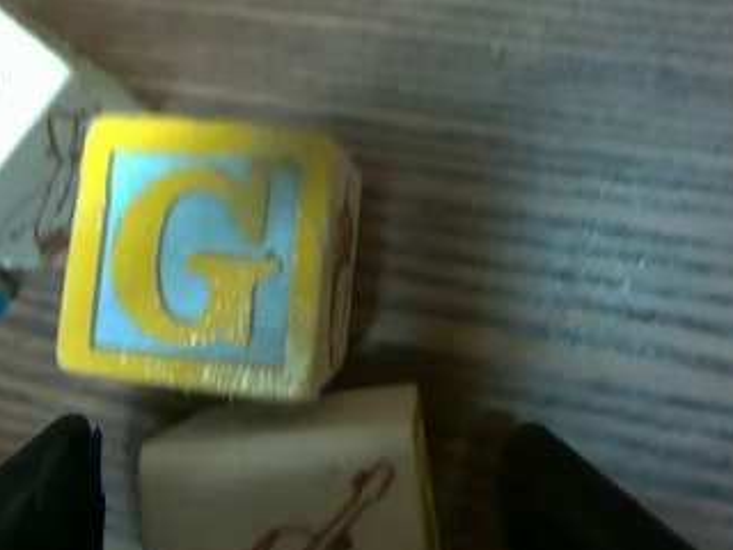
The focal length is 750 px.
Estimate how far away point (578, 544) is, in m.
0.07
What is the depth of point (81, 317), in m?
0.09
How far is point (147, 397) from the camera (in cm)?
11.3
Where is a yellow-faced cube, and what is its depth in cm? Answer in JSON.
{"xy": [205, 305], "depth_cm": 8.2}
